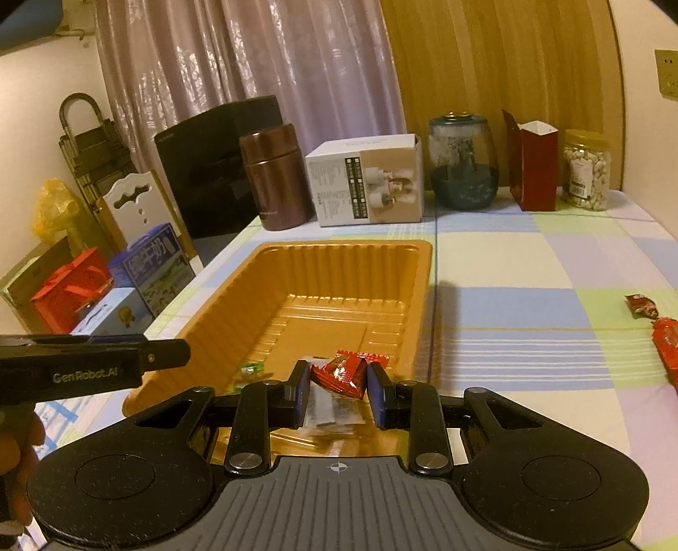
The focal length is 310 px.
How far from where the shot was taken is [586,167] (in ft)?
1.283

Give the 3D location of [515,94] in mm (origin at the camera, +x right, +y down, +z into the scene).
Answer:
(340, -383, 449)

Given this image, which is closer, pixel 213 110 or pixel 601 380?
pixel 601 380

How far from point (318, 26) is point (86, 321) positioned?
1475 millimetres

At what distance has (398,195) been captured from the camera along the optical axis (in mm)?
491

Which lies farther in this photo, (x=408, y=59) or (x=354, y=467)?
(x=408, y=59)

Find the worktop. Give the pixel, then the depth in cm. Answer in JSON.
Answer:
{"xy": [530, 271], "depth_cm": 34.1}

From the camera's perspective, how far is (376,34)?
3.368 ft

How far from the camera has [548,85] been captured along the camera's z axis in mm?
412

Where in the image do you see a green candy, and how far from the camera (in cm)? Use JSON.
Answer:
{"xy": [251, 368], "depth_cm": 28.7}

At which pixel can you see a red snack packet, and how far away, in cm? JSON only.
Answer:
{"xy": [341, 375], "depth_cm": 13.3}

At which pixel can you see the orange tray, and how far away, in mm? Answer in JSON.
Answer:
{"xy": [418, 296], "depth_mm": 254}

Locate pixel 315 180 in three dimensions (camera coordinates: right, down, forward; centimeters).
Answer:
(-3.7, -19.0, 50.9)

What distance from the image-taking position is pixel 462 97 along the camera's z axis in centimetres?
48.8

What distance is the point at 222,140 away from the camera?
723 mm

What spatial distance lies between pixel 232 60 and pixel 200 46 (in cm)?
22.0

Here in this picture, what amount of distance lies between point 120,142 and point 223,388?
225.9 cm

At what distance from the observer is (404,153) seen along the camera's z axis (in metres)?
0.448

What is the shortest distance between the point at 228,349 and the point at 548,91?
69.8 centimetres

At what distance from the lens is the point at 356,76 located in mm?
1167

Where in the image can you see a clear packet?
(329, 409)

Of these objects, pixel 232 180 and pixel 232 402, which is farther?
pixel 232 180
